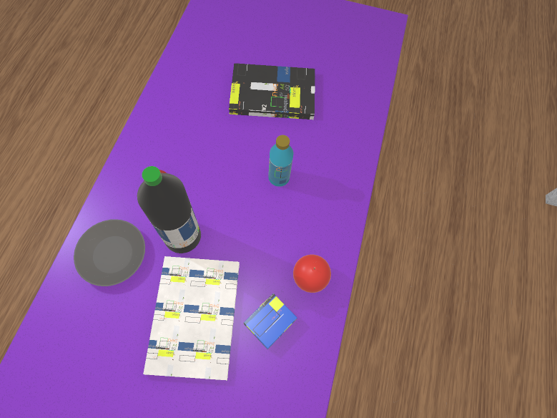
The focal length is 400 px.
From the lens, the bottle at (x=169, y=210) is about 0.729 m away.
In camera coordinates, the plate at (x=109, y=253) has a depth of 0.933 m.
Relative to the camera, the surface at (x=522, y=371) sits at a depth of 1.461 m.
